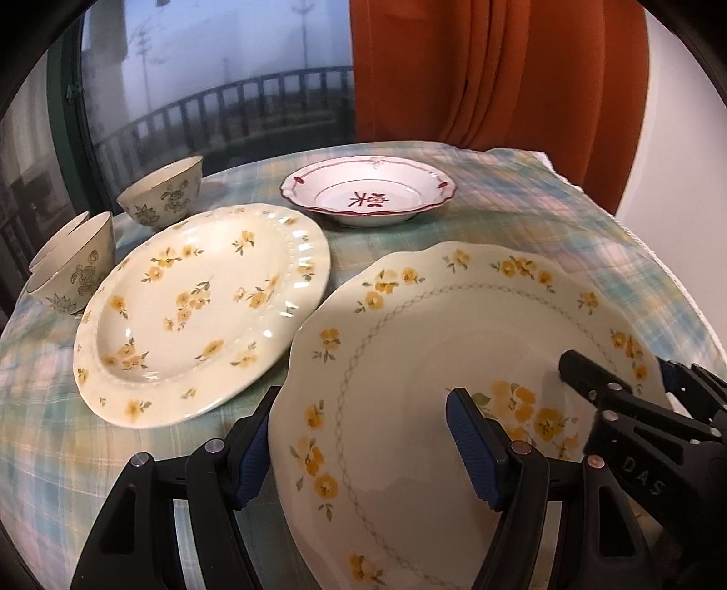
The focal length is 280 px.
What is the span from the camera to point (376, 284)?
143mm

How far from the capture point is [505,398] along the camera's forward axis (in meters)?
0.125

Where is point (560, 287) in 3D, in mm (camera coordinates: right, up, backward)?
(124, 19, -147)

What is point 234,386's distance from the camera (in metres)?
0.104

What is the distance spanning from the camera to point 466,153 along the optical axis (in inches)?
16.75

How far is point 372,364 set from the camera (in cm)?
12.8

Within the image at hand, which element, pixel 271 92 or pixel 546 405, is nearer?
pixel 546 405

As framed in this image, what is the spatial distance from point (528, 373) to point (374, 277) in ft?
0.324

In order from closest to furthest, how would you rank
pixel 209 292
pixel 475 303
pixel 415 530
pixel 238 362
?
pixel 415 530 < pixel 238 362 < pixel 475 303 < pixel 209 292

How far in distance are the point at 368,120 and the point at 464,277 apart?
0.424m

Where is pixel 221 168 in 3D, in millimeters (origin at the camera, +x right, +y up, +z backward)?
(-344, 351, -526)

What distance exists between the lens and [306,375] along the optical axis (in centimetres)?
10.8

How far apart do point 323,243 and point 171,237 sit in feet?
0.493

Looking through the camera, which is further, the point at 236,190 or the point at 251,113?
the point at 251,113

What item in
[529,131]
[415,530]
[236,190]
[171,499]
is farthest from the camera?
[529,131]

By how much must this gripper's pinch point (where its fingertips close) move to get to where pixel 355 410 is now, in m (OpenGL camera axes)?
(-0.005, -0.005, 0.016)

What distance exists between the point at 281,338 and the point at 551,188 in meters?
0.477

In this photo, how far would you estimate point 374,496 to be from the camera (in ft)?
0.312

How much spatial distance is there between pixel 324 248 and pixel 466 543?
0.172 meters

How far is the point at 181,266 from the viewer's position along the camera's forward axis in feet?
0.641

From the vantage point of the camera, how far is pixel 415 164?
29.1 cm

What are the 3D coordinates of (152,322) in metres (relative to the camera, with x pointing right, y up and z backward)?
(-0.155, -0.004, -0.159)

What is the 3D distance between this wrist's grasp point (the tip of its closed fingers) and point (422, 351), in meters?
0.034

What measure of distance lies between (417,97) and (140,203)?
44.8 cm

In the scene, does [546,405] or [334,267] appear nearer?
[546,405]

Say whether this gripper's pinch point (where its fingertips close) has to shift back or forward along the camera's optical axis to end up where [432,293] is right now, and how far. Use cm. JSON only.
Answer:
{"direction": "forward", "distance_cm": 2.1}

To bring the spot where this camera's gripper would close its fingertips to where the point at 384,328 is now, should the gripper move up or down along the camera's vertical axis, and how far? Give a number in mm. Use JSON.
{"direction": "up", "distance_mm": 29}
